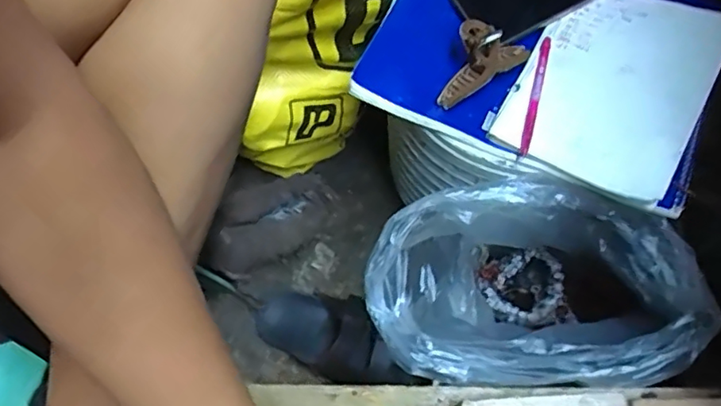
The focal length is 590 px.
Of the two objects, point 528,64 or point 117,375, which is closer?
point 117,375

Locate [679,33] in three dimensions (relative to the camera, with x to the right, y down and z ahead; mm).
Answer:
(289, -153, 510)

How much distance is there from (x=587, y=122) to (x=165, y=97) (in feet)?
1.280

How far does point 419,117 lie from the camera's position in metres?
0.511

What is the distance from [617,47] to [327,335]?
18.99 inches

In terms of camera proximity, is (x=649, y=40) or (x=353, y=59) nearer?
(x=649, y=40)

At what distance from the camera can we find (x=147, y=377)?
0.287 metres

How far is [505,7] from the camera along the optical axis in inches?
20.60

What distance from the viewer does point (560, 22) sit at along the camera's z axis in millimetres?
537

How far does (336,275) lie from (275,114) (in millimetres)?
263

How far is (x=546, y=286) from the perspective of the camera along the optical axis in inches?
27.48

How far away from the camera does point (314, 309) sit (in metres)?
0.788

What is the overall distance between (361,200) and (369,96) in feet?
1.203

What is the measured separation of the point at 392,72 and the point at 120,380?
1.120 ft

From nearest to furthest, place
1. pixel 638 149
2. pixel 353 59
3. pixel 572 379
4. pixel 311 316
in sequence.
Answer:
pixel 572 379 < pixel 638 149 < pixel 353 59 < pixel 311 316

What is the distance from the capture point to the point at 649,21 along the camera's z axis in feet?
1.731

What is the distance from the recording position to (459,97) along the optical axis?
1.670ft

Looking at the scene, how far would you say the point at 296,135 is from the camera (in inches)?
28.51

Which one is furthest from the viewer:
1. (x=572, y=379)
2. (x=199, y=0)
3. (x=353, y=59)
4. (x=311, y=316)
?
(x=311, y=316)

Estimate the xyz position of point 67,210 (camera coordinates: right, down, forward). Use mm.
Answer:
(-124, 3, 263)

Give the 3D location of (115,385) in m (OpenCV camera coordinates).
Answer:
(-0.115, 0.086, 0.295)

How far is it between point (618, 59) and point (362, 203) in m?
0.444

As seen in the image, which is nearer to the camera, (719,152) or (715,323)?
(715,323)
